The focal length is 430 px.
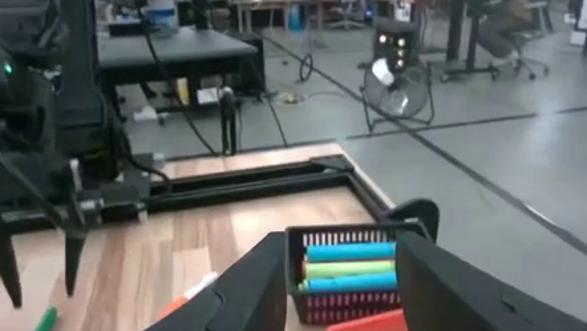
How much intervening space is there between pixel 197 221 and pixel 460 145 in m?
2.775

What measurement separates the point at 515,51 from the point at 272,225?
15.983 feet

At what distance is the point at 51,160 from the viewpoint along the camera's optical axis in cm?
34.3

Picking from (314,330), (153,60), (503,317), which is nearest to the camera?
(503,317)

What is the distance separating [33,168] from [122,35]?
1.140 m

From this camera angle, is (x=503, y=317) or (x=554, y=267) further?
(x=554, y=267)

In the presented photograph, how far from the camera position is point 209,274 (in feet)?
1.582

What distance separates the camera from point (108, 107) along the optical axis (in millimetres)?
586

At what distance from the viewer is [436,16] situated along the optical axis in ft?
15.006

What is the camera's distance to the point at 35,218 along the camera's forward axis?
23.00 inches

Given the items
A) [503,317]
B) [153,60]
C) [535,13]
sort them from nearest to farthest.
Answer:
[503,317] → [153,60] → [535,13]

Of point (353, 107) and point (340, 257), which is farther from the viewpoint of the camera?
point (353, 107)

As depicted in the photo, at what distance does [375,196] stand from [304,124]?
286.3 cm

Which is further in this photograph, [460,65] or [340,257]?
[460,65]

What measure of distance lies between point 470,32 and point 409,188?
2770 mm

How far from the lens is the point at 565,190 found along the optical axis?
7.850 feet

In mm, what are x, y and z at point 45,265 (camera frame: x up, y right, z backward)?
(-121, -300, -521)

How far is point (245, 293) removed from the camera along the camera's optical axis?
2.83 inches

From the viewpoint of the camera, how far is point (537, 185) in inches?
96.51

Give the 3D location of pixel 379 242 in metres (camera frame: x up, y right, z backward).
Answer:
(-0.086, 0.096, -0.480)

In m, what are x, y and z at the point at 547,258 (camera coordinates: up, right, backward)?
(-0.407, 1.113, -1.846)

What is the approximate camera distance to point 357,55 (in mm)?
5191

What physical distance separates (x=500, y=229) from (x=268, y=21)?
395.6 centimetres
